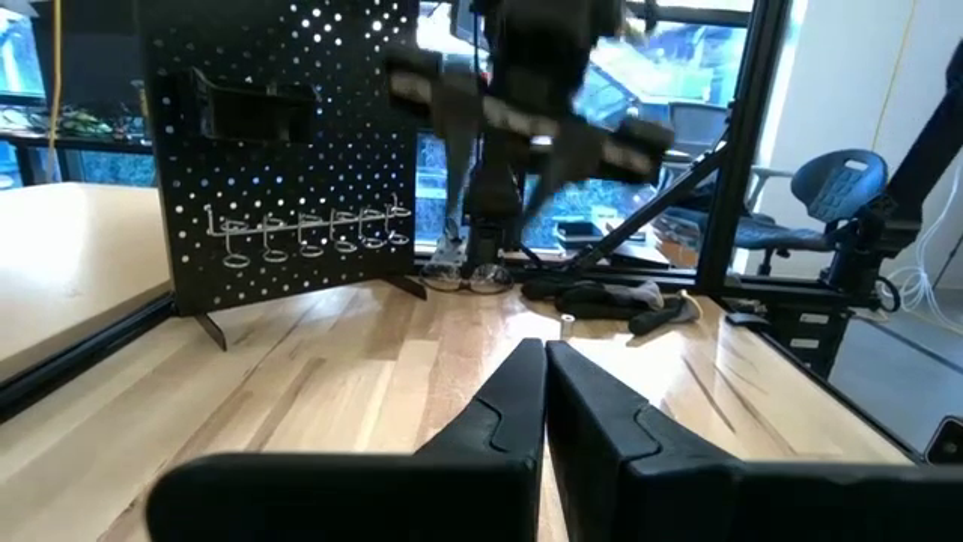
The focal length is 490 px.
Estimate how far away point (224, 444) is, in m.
0.36
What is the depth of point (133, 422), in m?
0.37
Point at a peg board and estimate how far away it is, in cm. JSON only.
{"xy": [262, 42], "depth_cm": 48.8}
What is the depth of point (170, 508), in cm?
3.7
